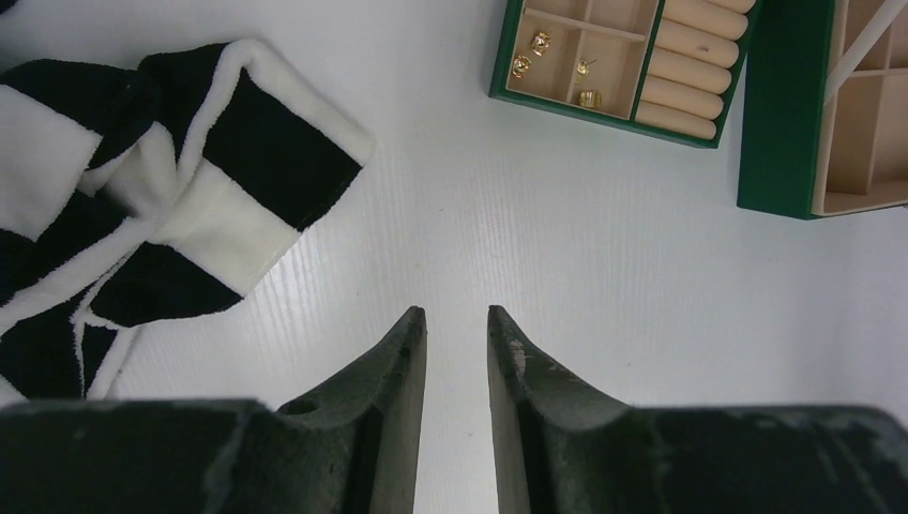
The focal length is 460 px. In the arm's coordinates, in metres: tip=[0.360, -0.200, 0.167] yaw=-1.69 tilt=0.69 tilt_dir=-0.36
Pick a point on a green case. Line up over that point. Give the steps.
Green case: pixel (499, 91)
Spot straight below the gripper: (409, 236)
Offset right in the image ≈ 0.052 m
Offset up in the image ≈ 0.088 m
Image right, in the arm's axes = (cos(yaw), sin(yaw)) = (cos(-1.69), sin(-1.69)) = (-0.119, -0.993)
Image up, in the arm's axes = (-sin(yaw), cos(yaw)) = (0.993, -0.119)
Move = offset right × image right + offset up × image up = 0.052 × (-0.119, -0.993) + 0.088 × (0.993, -0.119) = (0.081, -0.062) m
New position = tip + move = (0.360, -0.200) + (0.081, -0.062) = (0.441, -0.262) m
Distance to move = √(0.081² + (-0.062)²) = 0.102 m
Lined up before the move (within 0.02 m)? 0.102 ≥ 0.02, so no
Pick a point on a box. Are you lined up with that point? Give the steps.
Box: pixel (660, 48)
Spot straight below the gripper: (409, 236)
Offset right in the image ≈ 0.155 m
Offset up in the image ≈ 0.116 m
Image right, in the arm's axes = (cos(yaw), sin(yaw)) = (cos(-1.69), sin(-1.69)) = (-0.119, -0.993)
Image up, in the arm's axes = (-sin(yaw), cos(yaw)) = (0.993, -0.119)
Move = offset right × image right + offset up × image up = 0.155 × (-0.119, -0.993) + 0.116 × (0.993, -0.119) = (0.097, -0.168) m
New position = tip + move = (0.360, -0.200) + (0.097, -0.168) = (0.457, -0.368) m
Distance to move = √(0.097² + (-0.168)²) = 0.194 m
Lined up (within 0.02 m)? 0.194 ≥ 0.02, so no
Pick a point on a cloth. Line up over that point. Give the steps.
Cloth: pixel (178, 160)
Spot straight below the gripper: (409, 236)
Offset right in the image ≈ -0.123 m
Offset up in the image ≈ 0.050 m
Image right, in the arm's axes = (cos(yaw), sin(yaw)) = (cos(-1.69), sin(-1.69)) = (-0.119, -0.993)
Image up, in the arm's axes = (-sin(yaw), cos(yaw)) = (0.993, -0.119)
Move = offset right × image right + offset up × image up = -0.123 × (-0.119, -0.993) + 0.050 × (0.993, -0.119) = (0.064, 0.116) m
New position = tip + move = (0.360, -0.200) + (0.064, 0.116) = (0.424, -0.084) m
Distance to move = √(0.064² + 0.116²) = 0.132 m
Lined up before the move (within 0.02 m)? 0.132 ≥ 0.02, so no
